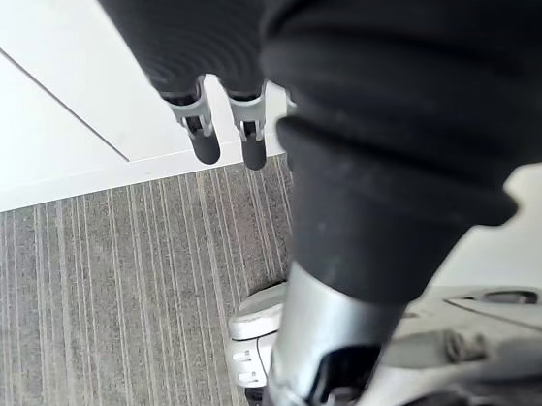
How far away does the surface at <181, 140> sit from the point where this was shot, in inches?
22.4

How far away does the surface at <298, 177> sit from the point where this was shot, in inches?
2.5

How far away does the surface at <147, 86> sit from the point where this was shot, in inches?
16.6

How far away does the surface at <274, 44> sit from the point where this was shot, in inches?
2.4

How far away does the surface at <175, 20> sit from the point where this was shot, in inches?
3.2

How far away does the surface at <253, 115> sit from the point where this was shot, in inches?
6.0

